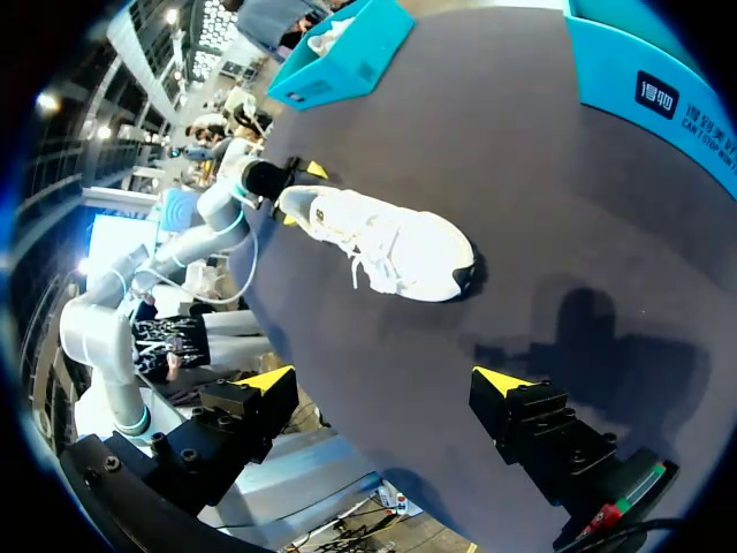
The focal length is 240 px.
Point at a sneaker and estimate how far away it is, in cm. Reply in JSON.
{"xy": [386, 242], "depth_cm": 25.0}
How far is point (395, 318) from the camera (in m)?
0.333
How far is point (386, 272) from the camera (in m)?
0.258
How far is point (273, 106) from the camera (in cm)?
298.2
